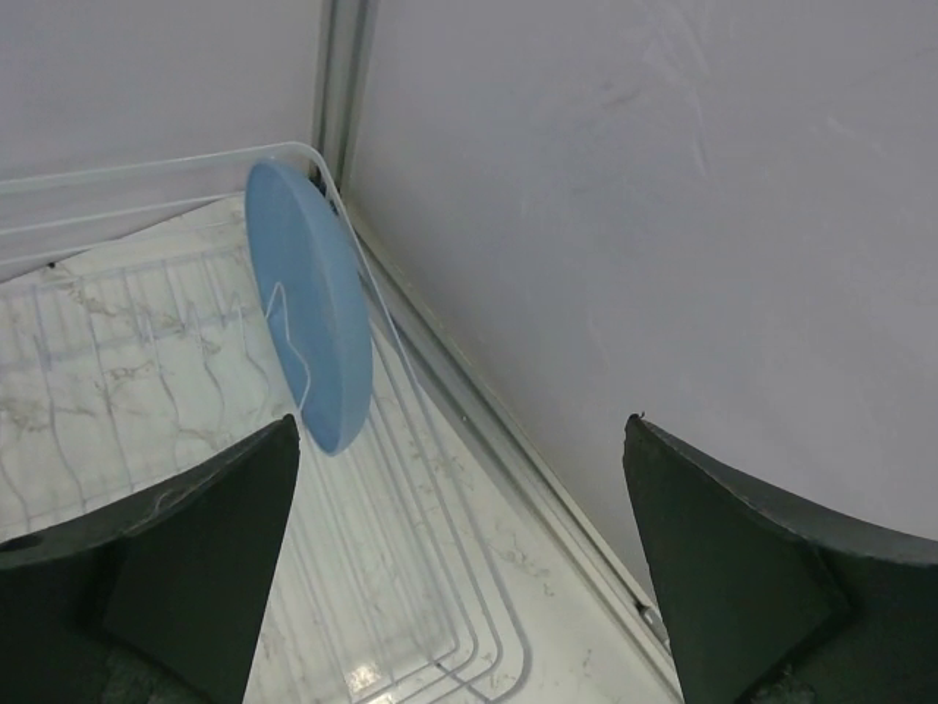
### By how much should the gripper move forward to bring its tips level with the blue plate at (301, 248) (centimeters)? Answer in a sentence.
In the pointing direction, the distance still to close between the jaws and the blue plate at (301, 248) is 18.4 centimeters.

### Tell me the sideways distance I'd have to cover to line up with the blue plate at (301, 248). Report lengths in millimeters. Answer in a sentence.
The arm's lateral step to align the jaws with the blue plate at (301, 248) is 93 millimeters left.

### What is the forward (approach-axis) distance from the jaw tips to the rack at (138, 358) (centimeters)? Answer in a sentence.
Counting only the direction the gripper points, the rack at (138, 358) is ahead of the jaw tips by 20.8 centimeters.

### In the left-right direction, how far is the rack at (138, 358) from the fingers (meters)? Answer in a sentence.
Seen from the wrist camera, the rack at (138, 358) is offset from the fingertips by 0.254 meters left.

